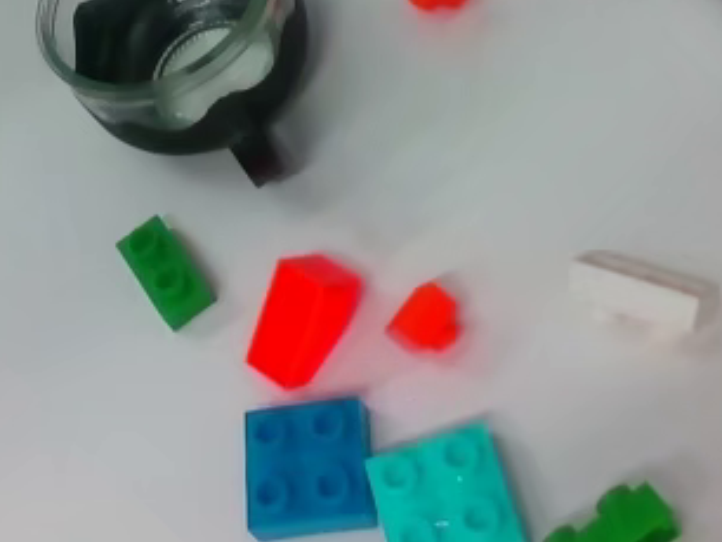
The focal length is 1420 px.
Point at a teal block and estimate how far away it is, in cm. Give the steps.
Location: (451, 519)
Edge pixels: (384, 528), (509, 486)
Span in the image = √((509 - 384)² + (528 - 486)²) = 132 px
Actual span ≈ 3.2 cm
Distance from the camera = focal length × actual span / span in the image = 1420 × 3.2 / 132 = 34.4 cm
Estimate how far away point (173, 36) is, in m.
0.46
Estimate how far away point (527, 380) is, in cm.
36.2
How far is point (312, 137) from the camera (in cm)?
42.8
